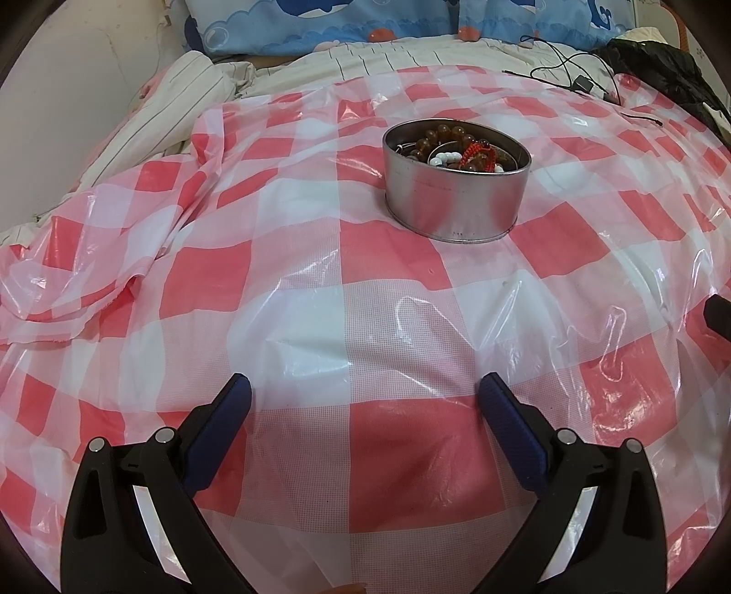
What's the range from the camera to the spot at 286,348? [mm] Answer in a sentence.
Seen from the camera, the spot at 286,348 lies at a depth of 119mm.

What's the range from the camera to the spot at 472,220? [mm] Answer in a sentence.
Seen from the camera, the spot at 472,220 lies at a depth of 148mm.

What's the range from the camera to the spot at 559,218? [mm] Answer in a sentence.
Seen from the camera, the spot at 559,218 lies at a depth of 150mm.

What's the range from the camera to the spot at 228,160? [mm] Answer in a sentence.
Seen from the camera, the spot at 228,160 lies at a depth of 285mm.

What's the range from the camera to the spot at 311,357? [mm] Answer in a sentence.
Seen from the camera, the spot at 311,357 lies at a depth of 117mm.

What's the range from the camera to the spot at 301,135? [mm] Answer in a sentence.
Seen from the camera, the spot at 301,135 lies at a depth of 300mm.

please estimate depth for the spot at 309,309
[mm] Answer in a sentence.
The photo places the spot at 309,309 at a depth of 125mm.

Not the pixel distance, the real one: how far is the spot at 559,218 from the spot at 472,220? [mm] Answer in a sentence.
A straight line from the spot at 559,218 to the spot at 472,220 would be 70mm long.

